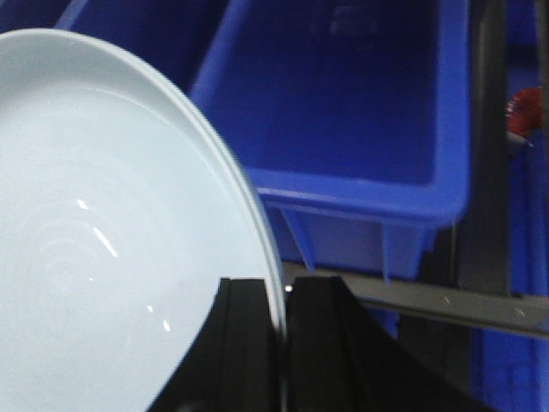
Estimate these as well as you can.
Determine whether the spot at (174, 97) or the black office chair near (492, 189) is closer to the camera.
I don't see the black office chair anywhere in the frame.

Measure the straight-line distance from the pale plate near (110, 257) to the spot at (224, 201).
Straight line: 4.6 cm.

